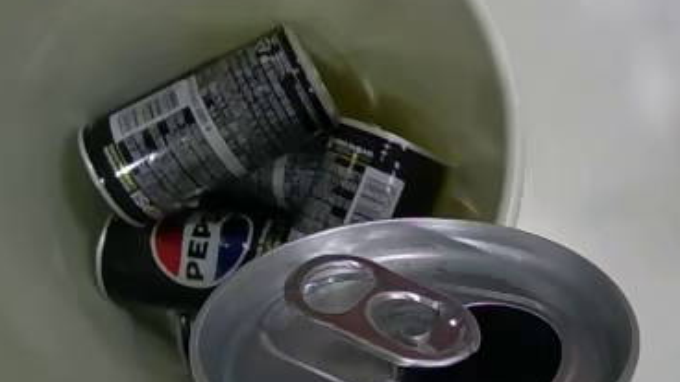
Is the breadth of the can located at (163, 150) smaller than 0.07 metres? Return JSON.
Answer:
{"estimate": true}
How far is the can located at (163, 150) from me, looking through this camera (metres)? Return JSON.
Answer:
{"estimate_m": 0.306}
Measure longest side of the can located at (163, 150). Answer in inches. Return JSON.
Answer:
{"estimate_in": 4.2}
